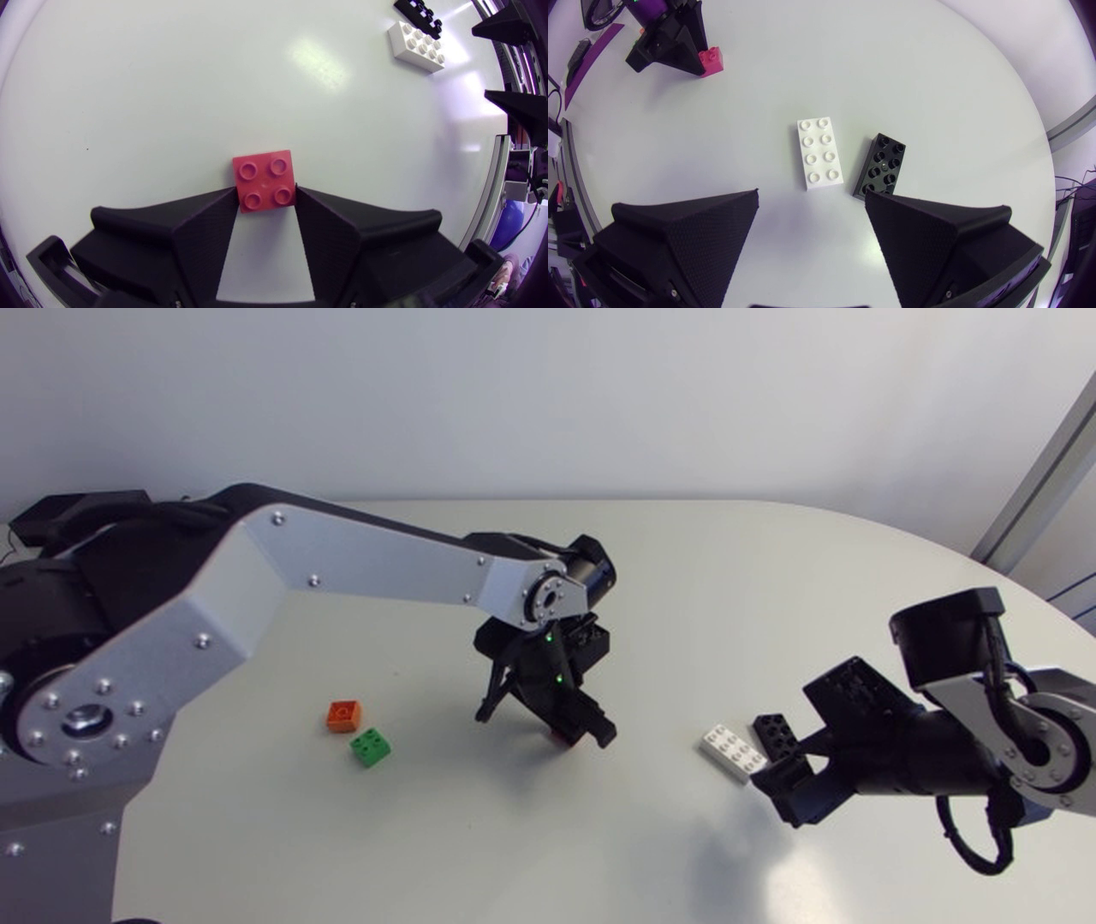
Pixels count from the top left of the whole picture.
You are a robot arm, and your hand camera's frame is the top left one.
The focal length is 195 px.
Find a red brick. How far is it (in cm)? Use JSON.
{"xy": [266, 181], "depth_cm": 9.7}
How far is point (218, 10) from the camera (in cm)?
12.3
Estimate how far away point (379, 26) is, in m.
0.134
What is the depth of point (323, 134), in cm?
12.4
